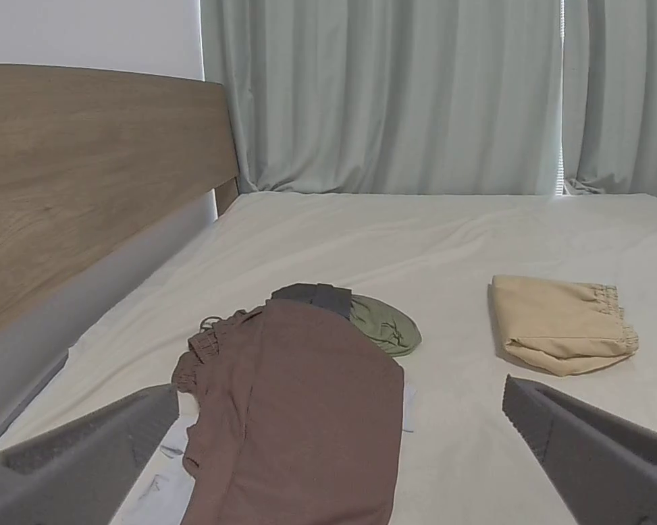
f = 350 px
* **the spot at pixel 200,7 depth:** 44.4 inches
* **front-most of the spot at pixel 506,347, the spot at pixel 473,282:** The spot at pixel 506,347
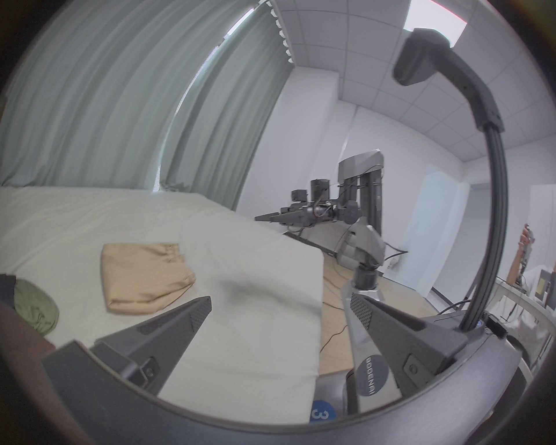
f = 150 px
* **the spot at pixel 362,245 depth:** 15.8 inches
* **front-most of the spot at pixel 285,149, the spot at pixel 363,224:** The spot at pixel 363,224
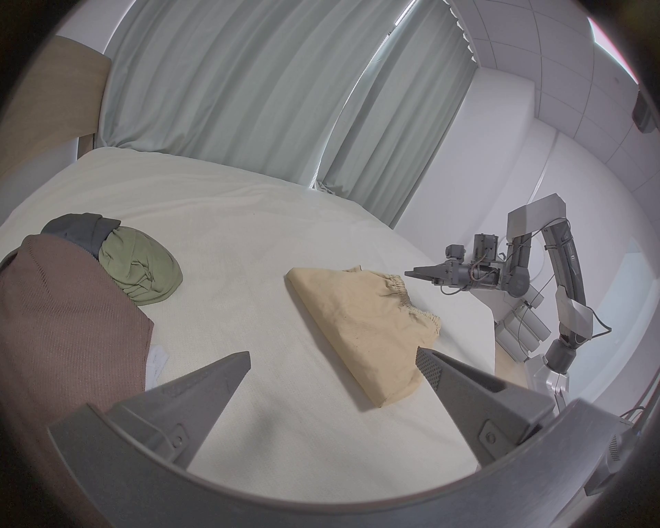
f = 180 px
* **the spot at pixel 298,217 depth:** 24.1 inches
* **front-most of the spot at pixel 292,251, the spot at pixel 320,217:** The spot at pixel 292,251
